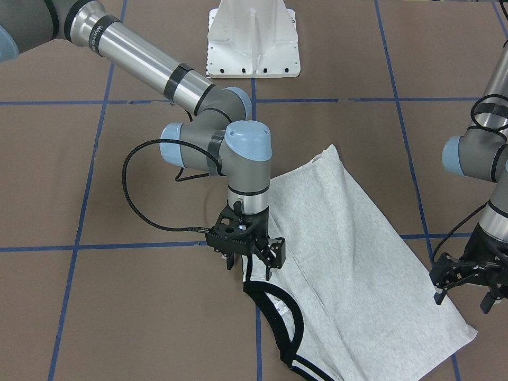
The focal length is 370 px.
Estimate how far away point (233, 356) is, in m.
0.731
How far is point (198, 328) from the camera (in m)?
0.753
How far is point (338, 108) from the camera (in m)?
1.006
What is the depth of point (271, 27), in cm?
99.0
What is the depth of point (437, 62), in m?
1.086
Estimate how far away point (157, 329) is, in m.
0.748
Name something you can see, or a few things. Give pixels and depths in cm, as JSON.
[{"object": "grey cartoon print t-shirt", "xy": [361, 310], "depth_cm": 77.0}]
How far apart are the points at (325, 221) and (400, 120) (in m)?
0.377
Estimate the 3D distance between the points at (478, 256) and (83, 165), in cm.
87.7
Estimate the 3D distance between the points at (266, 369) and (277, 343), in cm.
5.2
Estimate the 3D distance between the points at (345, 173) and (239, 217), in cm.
36.0
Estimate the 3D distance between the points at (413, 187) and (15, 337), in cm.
93.3
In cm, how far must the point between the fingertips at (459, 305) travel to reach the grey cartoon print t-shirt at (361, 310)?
18.9
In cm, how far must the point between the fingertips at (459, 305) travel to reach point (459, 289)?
12.7
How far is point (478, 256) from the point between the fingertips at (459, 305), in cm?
13.5
